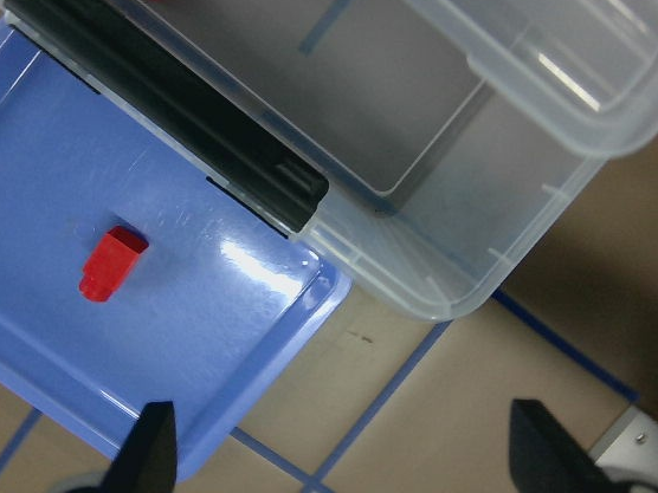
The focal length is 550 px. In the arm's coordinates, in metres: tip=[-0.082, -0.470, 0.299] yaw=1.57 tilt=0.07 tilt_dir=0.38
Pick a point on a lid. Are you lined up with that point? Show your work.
Lid: pixel (37, 167)
Where the gripper would land: (308, 220)
Error right in the picture: about -0.218 m
Error up in the picture: about 0.048 m
Picture right, in the arm's axes = (cos(yaw), sin(yaw)) = (cos(1.57), sin(1.57)) = (0.001, 1.000)
Picture up, in the arm's axes = (-sin(yaw), cos(yaw)) = (-1.000, 0.001)
Move = error right * picture right + error up * picture up = -0.218 * (0.001, 1.000) + 0.048 * (-1.000, 0.001) = (-0.048, -0.218) m
Goal = tip + move = (-0.082, -0.470) + (-0.048, -0.218) = (-0.130, -0.688) m
Distance to move = sqrt((-0.048)^2 + (-0.218)^2) = 0.223 m
Lined up (within 0.02 m)? 0.223 >= 0.02, so no
